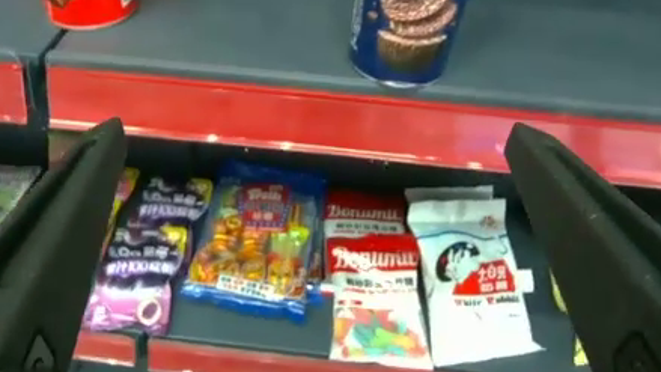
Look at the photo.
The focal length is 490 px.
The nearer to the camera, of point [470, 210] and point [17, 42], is point [17, 42].
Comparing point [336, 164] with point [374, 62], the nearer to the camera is point [374, 62].
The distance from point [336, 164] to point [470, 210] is 202 mm.
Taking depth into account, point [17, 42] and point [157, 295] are 386 mm apart.
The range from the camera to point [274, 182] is 734 mm.
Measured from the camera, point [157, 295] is 620 mm away.
